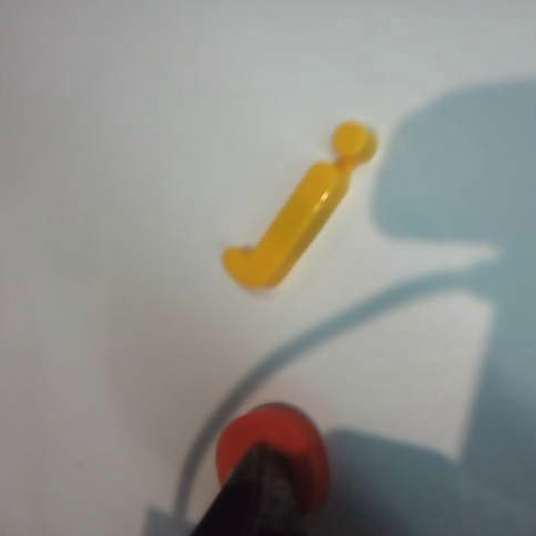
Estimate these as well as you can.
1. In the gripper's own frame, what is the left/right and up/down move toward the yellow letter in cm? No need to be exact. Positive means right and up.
(1, 4)
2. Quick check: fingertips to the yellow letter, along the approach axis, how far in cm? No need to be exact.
3
